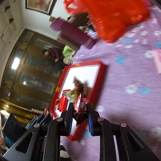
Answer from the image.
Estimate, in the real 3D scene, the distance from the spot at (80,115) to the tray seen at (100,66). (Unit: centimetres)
14.5 centimetres.

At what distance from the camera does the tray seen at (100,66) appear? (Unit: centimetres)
20.0 centimetres.

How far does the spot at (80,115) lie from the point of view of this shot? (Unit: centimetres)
9.3 centimetres.

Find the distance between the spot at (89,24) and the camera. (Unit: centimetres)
33.8 centimetres.

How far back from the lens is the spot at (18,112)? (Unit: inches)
81.0 inches.

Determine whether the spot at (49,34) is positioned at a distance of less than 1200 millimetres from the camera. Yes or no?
No.

